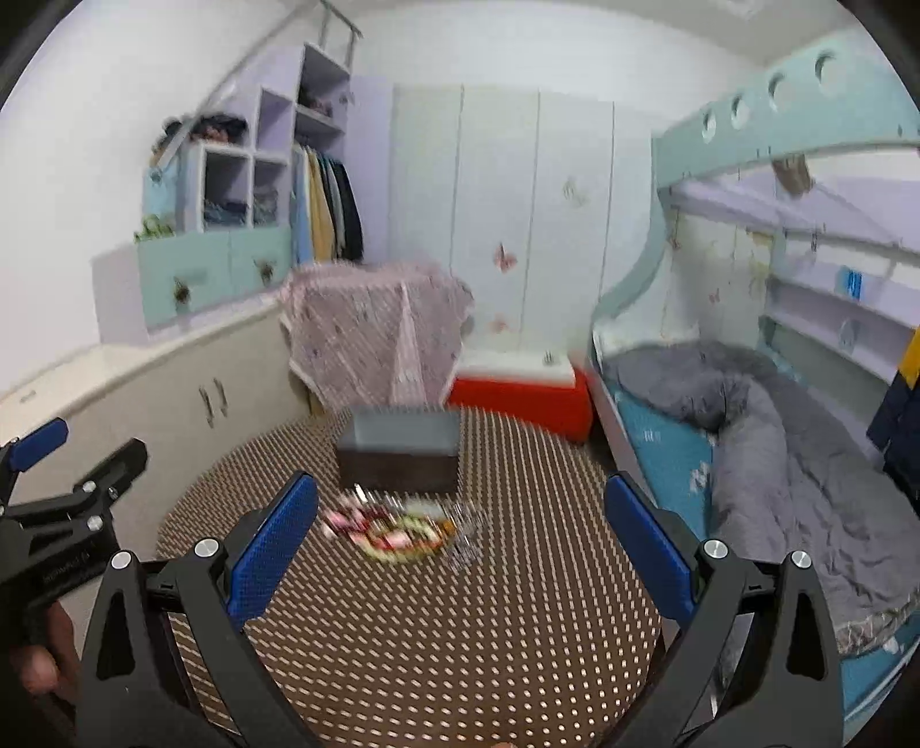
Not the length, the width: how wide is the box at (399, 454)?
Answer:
About 5.4 in across.
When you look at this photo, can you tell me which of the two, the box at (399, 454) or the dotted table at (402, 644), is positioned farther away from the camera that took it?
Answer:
the box
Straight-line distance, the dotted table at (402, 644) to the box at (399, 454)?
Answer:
Roughly 7.9 in.
